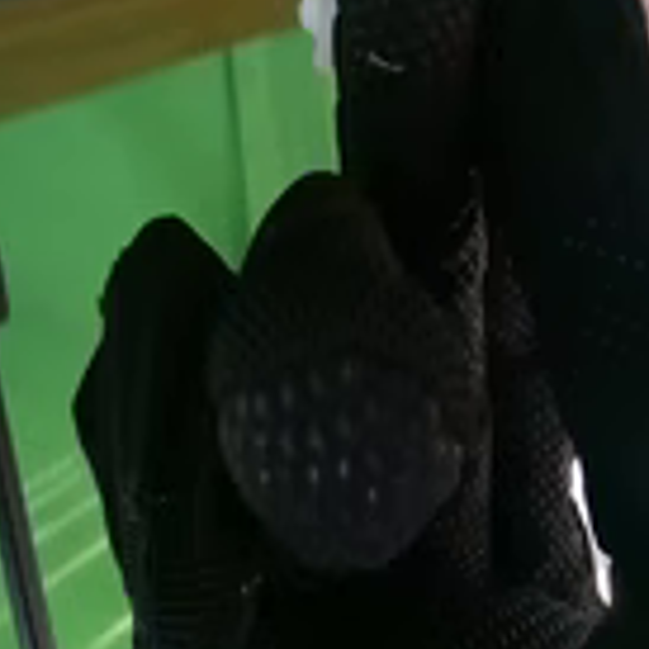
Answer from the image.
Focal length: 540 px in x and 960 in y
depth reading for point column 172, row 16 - 33.6 cm.
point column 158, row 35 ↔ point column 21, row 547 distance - 21.4 cm.
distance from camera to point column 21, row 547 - 37.3 cm.
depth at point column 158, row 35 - 35.2 cm.
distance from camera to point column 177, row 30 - 35.4 cm.
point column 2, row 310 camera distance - 36.9 cm.
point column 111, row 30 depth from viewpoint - 31.5 cm.
